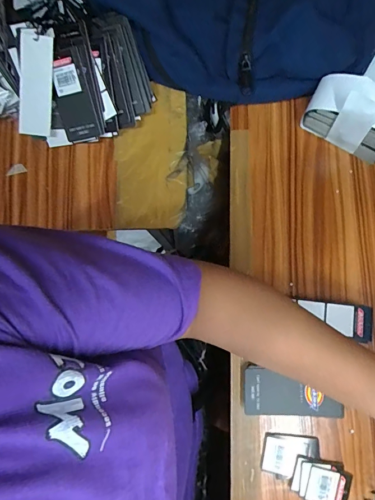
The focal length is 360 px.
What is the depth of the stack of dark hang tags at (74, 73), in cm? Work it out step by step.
Opposite edges: (18, 95), (154, 96)
Physical size ≈ 17.7 cm
Size in pixels = √((154 − 18)² + (96 − 95)²) = 136 px
Distance = focal length × physical size ÷ size in pixels = 360 × 17.7 ÷ 136 = 46.9 cm
